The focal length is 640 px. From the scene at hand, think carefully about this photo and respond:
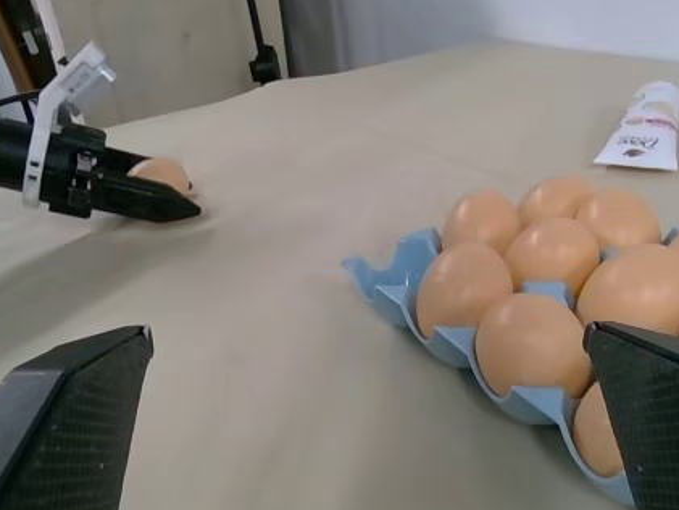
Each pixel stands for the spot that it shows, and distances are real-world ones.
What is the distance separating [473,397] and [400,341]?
55mm

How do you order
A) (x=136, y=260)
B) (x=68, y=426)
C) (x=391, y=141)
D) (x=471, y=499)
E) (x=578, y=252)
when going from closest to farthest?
(x=68, y=426) < (x=471, y=499) < (x=578, y=252) < (x=136, y=260) < (x=391, y=141)

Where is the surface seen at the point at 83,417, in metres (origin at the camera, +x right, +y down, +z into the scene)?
(-0.031, 0.019, 0.075)

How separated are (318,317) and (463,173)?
222 mm

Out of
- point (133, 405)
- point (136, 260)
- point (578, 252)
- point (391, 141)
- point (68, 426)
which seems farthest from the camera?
point (391, 141)

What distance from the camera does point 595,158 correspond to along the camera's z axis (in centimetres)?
50.6

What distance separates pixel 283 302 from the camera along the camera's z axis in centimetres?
35.8

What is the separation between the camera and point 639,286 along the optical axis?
0.831 ft

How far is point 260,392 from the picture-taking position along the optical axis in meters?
0.289

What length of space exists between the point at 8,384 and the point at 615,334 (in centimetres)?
8.4

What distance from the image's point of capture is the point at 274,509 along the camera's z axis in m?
0.226

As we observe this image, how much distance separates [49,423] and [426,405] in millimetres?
220

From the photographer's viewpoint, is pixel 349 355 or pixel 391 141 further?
pixel 391 141

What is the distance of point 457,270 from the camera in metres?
0.278

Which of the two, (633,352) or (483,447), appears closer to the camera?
(633,352)

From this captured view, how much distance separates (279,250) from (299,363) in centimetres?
12.9

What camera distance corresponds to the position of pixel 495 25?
99.0 centimetres

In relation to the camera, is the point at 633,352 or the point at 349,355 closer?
the point at 633,352

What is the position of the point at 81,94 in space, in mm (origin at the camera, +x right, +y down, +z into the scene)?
(-179, -111, 446)

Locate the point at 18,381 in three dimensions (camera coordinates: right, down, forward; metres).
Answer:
(-0.037, 0.015, 0.073)

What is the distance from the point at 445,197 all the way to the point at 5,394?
418 mm

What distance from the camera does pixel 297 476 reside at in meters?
0.239

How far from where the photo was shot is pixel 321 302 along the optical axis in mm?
354
